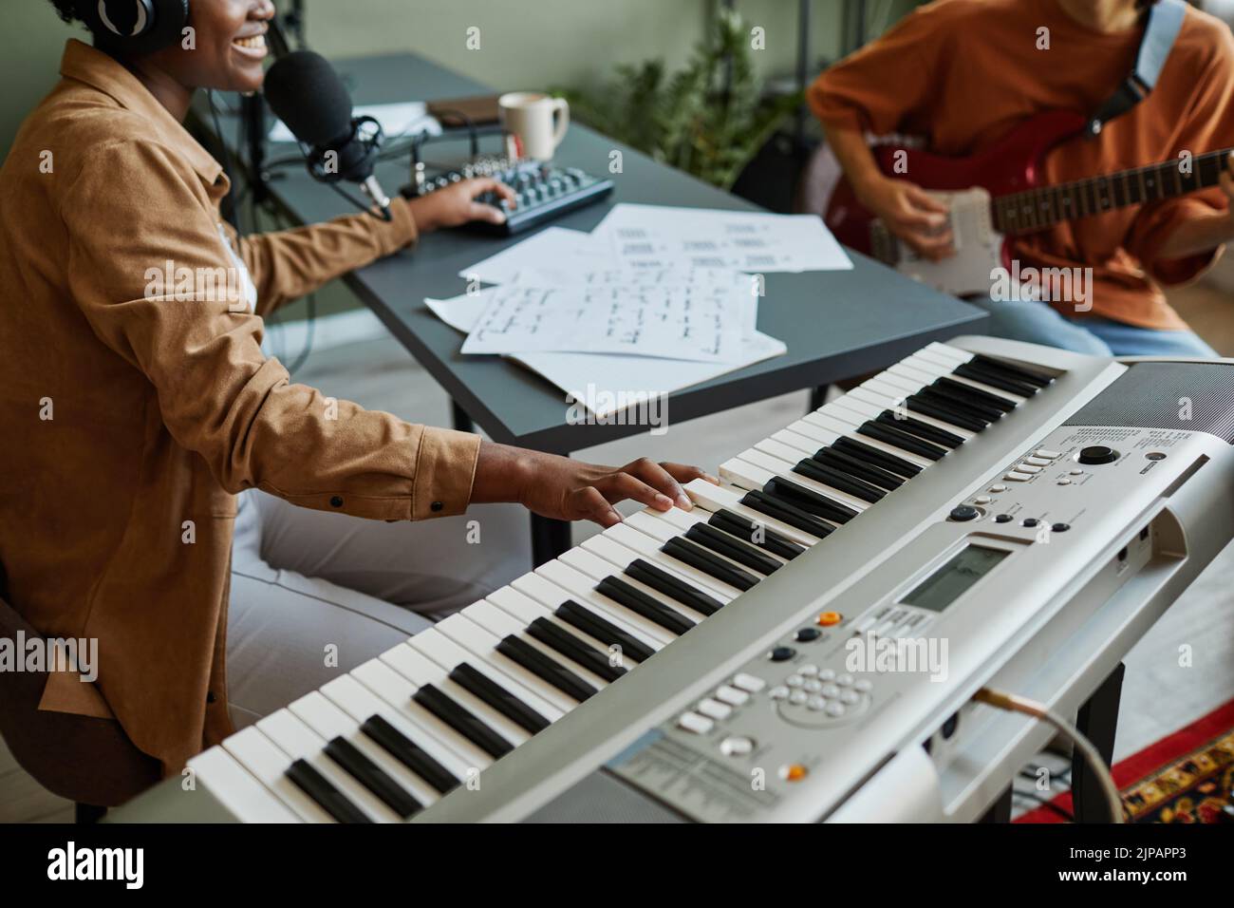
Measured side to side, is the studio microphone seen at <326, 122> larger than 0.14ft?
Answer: yes
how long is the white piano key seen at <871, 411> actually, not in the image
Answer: about 0.5ft
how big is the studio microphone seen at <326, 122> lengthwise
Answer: about 0.7ft
